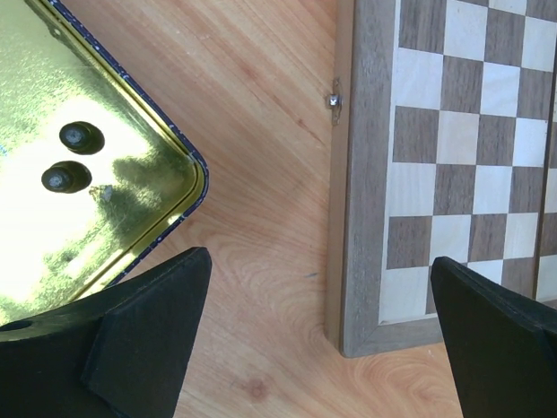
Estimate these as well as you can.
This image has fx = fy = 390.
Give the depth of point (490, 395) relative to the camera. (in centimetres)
9.1

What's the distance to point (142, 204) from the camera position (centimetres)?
20.0

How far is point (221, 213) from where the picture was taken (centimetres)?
21.3

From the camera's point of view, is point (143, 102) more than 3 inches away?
yes

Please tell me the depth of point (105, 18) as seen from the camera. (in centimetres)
18.7

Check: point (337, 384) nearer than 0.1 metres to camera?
no

